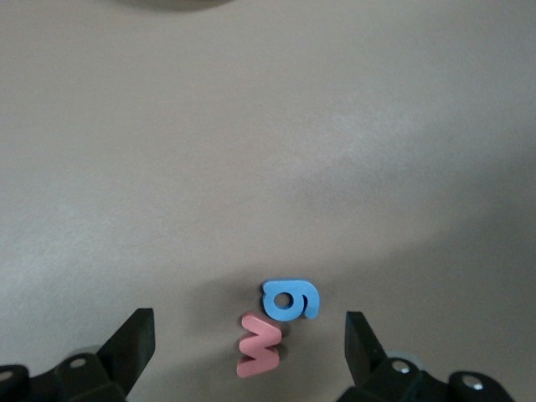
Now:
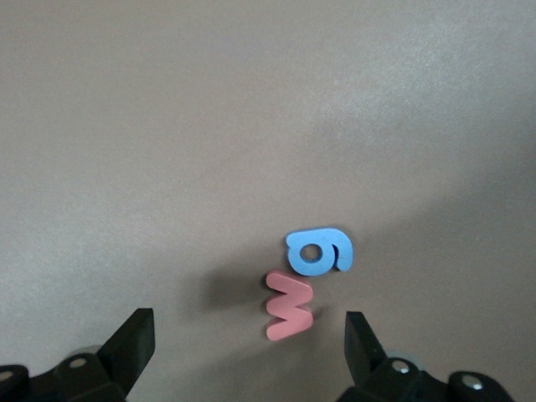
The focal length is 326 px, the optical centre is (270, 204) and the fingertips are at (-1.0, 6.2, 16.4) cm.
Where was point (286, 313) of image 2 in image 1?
[256, 353]
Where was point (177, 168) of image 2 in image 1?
[173, 213]
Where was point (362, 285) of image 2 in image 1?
[324, 333]
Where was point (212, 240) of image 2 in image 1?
[197, 280]
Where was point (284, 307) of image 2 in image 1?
[254, 347]
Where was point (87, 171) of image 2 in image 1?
[90, 205]
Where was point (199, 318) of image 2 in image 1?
[178, 348]
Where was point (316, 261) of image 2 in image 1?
[287, 308]
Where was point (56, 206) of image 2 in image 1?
[55, 234]
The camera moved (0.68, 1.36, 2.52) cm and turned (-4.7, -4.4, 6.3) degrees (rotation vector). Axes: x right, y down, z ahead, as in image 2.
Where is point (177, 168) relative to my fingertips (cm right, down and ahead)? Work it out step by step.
In image 1: (173, 213)
Lens distortion: small
With the camera's turn undone = (173, 213) rotated by (4.7, 4.4, -6.3) degrees = (200, 195)
Disparity in y = 195 − 168 = 27 px
Pixels from centre = 195 − 204 = -9 px
Depth = (focal length × move down − pixels from centre × move ahead) ÷ disparity = (326 × 1.36 − (-9) × 2.52) ÷ 27 = (443.36 − (-22.68)) ÷ 27 = 466.04 ÷ 27 = 17.3 cm
Right of the camera = (x − centre x) × depth ÷ focal length = (177 − 270) × 17.3 ÷ 326 = -4.9 cm
Down from the camera = (y − centre y) × depth ÷ focal length = (168 − 204) × 17.3 ÷ 326 = -1.9 cm
From the fingertips = (right, down, depth) − fingertips = (-4.9, -1.9, 17.3) − (-1.0, 6.2, 16.4) = (-3.9, -8.1, 0.9) cm
If I closed now, would that point be between the fingertips? no
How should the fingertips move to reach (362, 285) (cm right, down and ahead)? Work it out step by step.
In image 1: (324, 333)
Lens distortion: small, but the parallax is too slight for a reliable depth
Depth ≈ 17.1 cm
Right of the camera = (x − centre x) × depth ÷ focal length = (362 − 270) × 17.1 ÷ 326 = 4.8 cm
Down from the camera = (y − centre y) × depth ÷ focal length = (285 − 204) × 17.1 ÷ 326 = 4.2 cm
From the fingertips = (right, down, depth) − fingertips = (4.8, 4.2, 17.1) − (-1.0, 6.2, 16.4) = (5.8, -2.0, 0.7) cm
If I closed now, would that point be between the fingertips? no
